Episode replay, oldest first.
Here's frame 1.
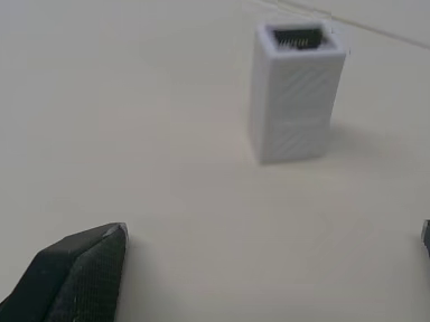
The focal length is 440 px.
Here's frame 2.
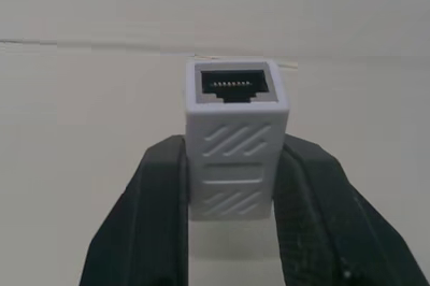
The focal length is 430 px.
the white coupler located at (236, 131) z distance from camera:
3 inches
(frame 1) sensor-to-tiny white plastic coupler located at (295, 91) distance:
4 inches
